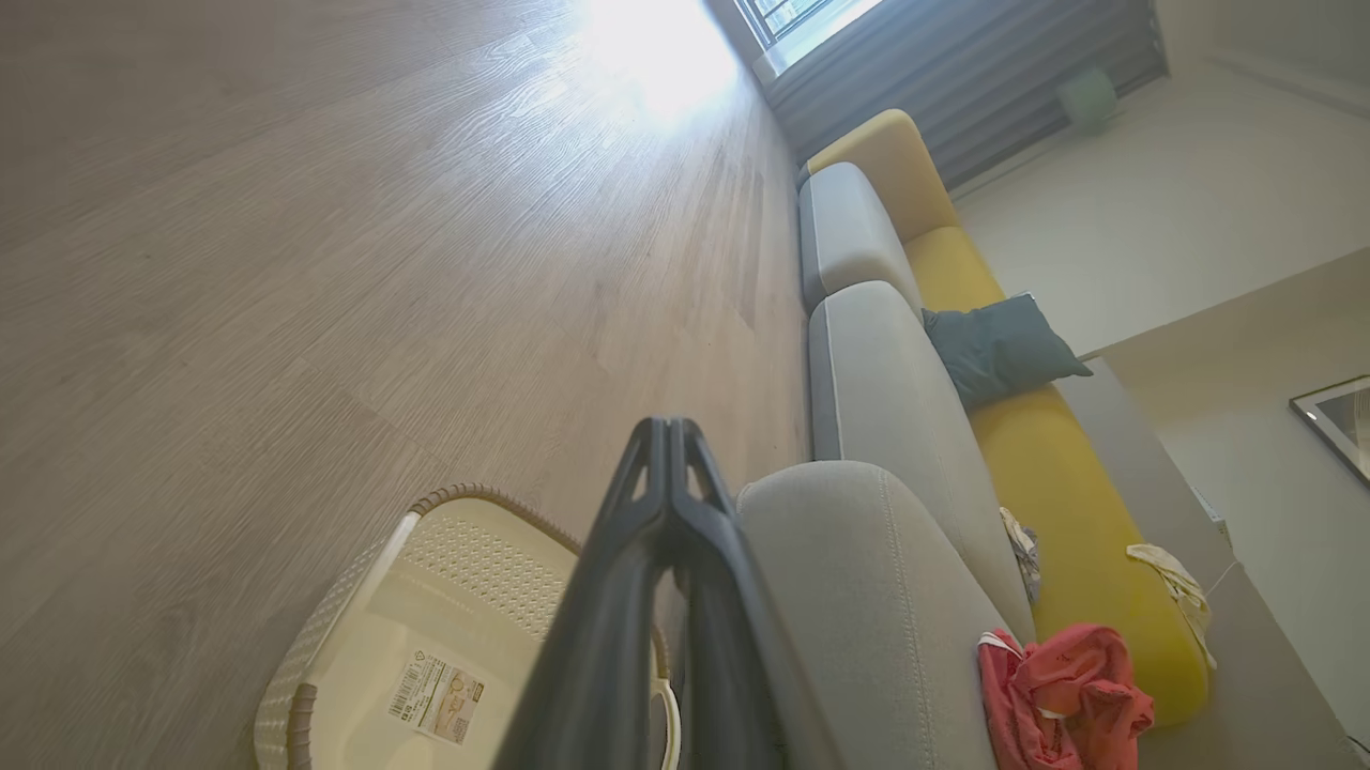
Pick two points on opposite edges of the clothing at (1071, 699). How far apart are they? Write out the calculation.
Physical size ≈ 14.9 cm
Edge pixels: (985, 706), (1146, 693)
Size in pixels = √((1146 - 985)² + (706 - 693)²) = 162 px
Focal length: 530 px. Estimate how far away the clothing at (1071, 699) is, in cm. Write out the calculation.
Depth = focal length × physical size / size in pixels = 530 × 14.9 / 162 = 48.7 cm
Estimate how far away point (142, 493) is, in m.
0.36
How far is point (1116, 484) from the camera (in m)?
1.65
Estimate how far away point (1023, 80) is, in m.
3.02
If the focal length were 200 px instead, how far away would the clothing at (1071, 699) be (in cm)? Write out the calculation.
Depth = focal length × physical size / size in pixels = 200 × 14.9 / 162 = 18.4 cm
